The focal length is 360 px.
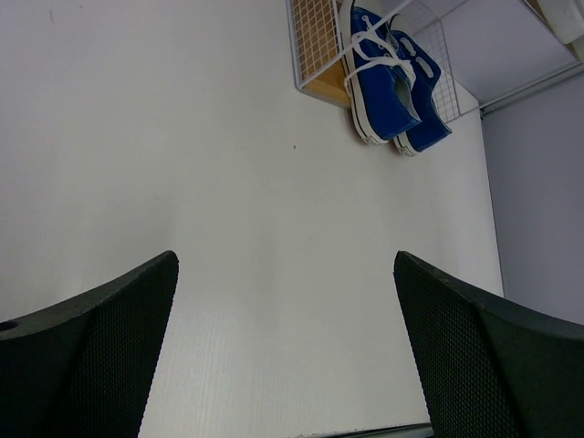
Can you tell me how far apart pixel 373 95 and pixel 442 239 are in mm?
283

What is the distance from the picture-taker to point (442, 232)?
2.046 ft

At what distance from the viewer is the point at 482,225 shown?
28.98 inches

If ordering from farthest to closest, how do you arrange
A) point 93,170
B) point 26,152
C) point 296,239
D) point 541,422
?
point 296,239
point 93,170
point 26,152
point 541,422

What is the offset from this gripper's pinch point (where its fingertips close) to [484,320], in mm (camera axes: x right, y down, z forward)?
(46, 4, -70)

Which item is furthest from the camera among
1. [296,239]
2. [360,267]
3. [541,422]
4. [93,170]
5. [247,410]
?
[360,267]

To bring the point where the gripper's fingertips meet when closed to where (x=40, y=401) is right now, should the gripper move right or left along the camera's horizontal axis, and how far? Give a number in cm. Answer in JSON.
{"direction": "left", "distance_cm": 4.8}

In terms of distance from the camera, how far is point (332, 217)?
0.455 m

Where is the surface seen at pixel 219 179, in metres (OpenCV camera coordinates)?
(-0.074, -0.042, 0.363)

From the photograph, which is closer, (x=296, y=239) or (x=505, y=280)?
(x=296, y=239)

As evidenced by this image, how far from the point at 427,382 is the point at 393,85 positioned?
1.493ft

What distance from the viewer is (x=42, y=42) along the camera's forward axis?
0.287m

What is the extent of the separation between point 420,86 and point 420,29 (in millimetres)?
216

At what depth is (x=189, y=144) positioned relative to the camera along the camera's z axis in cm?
35.0

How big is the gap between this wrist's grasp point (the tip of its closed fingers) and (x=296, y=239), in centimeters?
26.0

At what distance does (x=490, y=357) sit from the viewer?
0.253ft

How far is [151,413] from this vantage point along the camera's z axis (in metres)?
0.276

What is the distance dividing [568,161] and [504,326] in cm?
92.0

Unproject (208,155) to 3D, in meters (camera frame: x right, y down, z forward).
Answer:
(-0.085, -0.066, 0.361)

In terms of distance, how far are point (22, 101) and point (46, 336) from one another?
0.274m

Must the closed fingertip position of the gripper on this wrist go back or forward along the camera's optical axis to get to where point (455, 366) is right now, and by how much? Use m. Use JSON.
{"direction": "back", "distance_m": 0.055}

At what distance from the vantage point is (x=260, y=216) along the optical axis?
384mm

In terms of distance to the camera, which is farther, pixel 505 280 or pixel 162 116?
pixel 505 280

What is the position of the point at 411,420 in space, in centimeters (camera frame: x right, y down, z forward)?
(15.5, 26.1, 46.5)

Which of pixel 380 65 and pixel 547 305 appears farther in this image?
pixel 547 305

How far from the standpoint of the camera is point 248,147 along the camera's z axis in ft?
1.298

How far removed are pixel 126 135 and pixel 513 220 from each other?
855mm
